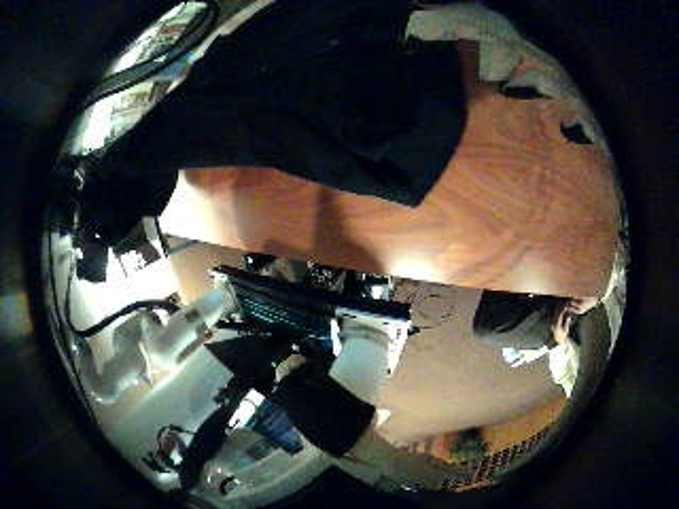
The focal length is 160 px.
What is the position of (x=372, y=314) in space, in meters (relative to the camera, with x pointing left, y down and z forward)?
(-0.063, 0.108, 0.252)

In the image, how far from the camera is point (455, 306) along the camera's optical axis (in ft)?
2.903

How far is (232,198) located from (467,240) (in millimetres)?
305

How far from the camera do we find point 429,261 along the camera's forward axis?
138 mm

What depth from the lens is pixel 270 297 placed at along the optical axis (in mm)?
363

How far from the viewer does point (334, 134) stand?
4.87 inches

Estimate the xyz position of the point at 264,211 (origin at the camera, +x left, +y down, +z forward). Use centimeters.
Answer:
(9.3, -5.2, 19.8)

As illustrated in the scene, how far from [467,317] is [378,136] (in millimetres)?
1307

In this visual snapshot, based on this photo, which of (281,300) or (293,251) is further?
(281,300)

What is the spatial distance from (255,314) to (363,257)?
42.4cm

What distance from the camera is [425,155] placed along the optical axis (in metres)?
0.104

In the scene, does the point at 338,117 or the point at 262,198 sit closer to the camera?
the point at 338,117

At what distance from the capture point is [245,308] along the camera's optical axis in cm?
44.7

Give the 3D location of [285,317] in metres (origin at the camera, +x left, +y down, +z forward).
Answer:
(0.121, 0.165, 0.366)

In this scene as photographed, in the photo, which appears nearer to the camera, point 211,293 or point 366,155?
point 366,155

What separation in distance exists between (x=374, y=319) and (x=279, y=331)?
30.6 centimetres

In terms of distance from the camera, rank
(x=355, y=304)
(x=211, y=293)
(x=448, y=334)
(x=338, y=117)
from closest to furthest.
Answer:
(x=338, y=117)
(x=355, y=304)
(x=211, y=293)
(x=448, y=334)

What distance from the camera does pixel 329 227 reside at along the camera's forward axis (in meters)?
0.168

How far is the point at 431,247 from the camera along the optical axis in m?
0.133

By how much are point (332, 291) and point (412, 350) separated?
133.3cm

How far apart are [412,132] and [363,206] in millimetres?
78

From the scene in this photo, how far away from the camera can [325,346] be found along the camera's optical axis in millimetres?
346

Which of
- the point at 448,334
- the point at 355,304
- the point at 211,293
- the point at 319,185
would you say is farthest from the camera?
the point at 448,334
